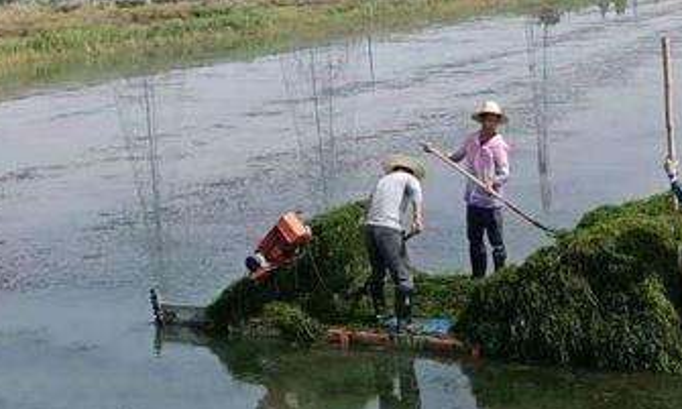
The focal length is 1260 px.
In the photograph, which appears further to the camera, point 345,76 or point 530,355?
point 345,76

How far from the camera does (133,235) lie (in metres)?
14.8

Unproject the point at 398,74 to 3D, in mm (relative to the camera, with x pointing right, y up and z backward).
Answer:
(1433, 3272, -31616)

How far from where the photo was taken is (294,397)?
9.14 m

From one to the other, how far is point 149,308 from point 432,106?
13.4 meters

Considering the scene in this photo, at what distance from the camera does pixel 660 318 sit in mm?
8625

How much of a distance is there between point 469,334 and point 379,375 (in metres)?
0.74

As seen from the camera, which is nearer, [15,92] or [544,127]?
[544,127]

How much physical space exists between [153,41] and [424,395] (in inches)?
1562

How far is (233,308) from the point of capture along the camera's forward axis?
1058 centimetres

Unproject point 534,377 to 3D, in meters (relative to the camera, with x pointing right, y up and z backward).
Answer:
(1.38, -1.23, -8.92)

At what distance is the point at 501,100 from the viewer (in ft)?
80.5

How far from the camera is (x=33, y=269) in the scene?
44.4 ft

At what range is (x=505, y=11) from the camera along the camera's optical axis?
59.6 meters

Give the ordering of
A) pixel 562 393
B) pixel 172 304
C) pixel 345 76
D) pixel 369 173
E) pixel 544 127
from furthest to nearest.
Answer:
pixel 345 76 > pixel 544 127 > pixel 369 173 > pixel 172 304 > pixel 562 393

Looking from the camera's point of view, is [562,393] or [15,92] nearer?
[562,393]

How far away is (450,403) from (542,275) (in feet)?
3.97

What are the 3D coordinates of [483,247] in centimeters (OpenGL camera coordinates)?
(119, -36, -1052)

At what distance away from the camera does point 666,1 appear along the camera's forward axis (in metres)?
57.8

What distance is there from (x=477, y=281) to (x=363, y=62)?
2620 centimetres

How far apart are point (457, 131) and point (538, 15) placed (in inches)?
1362

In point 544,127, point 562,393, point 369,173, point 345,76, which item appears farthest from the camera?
point 345,76

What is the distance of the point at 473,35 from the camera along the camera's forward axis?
4438 cm
